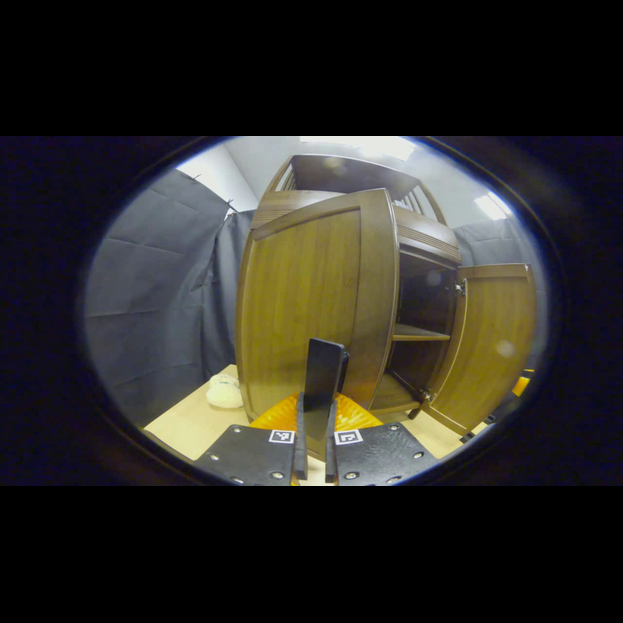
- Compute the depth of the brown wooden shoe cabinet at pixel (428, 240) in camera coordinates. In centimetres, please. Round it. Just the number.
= 31
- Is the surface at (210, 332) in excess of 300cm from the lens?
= No.
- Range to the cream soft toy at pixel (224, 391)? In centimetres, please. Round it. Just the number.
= 49
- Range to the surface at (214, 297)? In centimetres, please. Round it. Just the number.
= 117
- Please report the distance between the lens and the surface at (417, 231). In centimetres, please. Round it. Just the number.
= 31
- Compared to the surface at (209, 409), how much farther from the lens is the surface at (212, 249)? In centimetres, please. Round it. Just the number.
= 72
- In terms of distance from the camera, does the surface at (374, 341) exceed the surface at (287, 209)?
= No.
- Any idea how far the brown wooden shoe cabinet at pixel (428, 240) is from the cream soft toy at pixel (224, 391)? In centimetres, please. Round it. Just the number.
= 94
